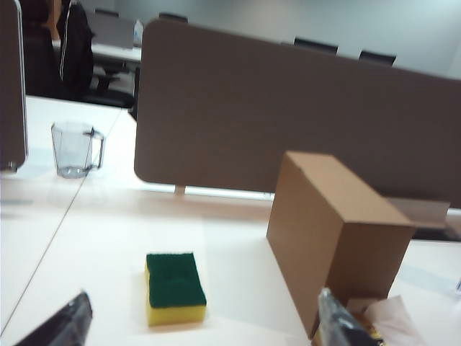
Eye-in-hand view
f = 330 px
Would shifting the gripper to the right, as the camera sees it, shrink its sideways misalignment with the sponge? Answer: no
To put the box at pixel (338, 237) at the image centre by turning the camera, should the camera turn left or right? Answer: right
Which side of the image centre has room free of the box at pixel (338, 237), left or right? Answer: left
